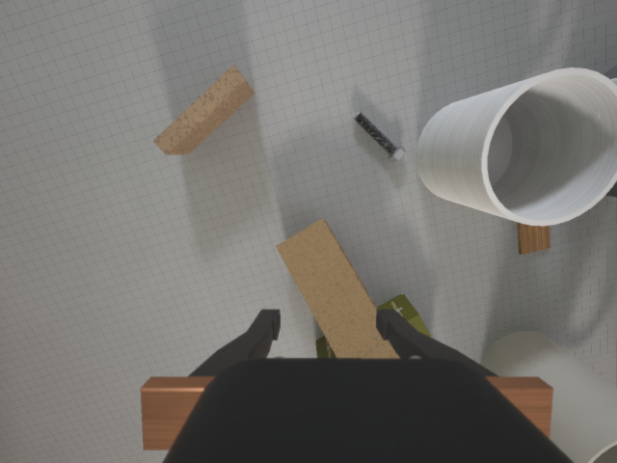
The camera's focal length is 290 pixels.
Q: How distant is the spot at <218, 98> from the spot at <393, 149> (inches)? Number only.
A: 5
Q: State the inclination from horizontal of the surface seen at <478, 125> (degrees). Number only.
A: 90
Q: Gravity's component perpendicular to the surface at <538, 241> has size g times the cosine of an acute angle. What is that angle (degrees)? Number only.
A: 0
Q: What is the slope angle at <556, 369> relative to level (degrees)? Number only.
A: 90
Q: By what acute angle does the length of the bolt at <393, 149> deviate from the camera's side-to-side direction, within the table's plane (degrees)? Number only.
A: 41
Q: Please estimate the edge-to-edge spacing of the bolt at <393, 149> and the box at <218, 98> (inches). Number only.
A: 3
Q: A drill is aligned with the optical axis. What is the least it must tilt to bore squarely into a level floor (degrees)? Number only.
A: 15
